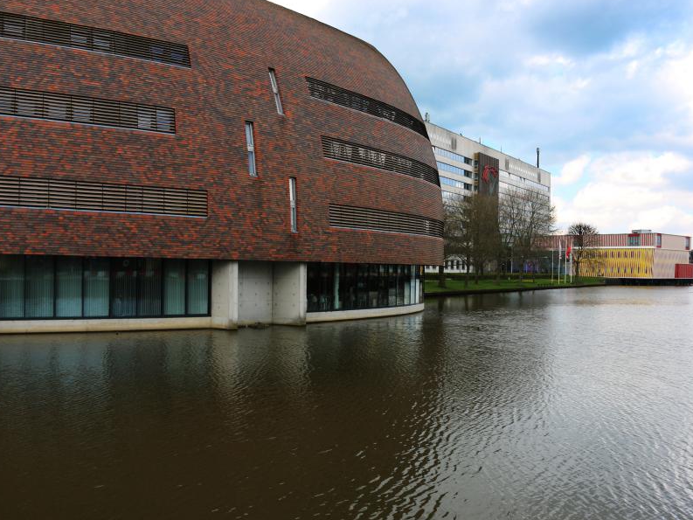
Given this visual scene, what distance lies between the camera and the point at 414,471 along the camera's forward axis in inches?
301

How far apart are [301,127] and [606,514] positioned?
75.1 feet

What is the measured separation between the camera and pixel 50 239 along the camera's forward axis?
20151mm

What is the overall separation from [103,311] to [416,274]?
790 inches

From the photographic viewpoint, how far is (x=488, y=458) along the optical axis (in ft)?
26.8

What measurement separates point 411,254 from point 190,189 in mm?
14495

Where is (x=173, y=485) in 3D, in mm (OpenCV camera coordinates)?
(-2316, 3021, 6850)

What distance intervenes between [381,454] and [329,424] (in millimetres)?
1634

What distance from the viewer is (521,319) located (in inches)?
1219

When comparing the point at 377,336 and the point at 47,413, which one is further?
the point at 377,336

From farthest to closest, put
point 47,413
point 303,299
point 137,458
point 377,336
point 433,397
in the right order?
point 303,299 > point 377,336 > point 433,397 > point 47,413 > point 137,458

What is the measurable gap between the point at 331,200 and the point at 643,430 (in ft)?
63.3

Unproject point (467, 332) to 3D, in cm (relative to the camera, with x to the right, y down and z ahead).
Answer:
(562, 338, 2404)

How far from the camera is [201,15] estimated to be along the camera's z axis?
980 inches

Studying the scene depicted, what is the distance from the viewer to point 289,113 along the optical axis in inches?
1023

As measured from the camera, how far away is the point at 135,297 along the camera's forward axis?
74.4ft

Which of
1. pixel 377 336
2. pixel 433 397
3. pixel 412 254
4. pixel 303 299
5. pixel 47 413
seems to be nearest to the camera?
pixel 47 413

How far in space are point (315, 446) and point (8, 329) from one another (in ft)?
57.6

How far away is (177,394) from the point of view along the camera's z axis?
11494 millimetres

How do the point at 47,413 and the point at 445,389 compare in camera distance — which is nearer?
the point at 47,413

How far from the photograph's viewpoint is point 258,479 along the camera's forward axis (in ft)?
23.4

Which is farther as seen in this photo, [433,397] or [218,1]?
[218,1]

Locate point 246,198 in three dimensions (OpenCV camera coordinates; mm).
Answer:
(-4649, -2829, 23772)
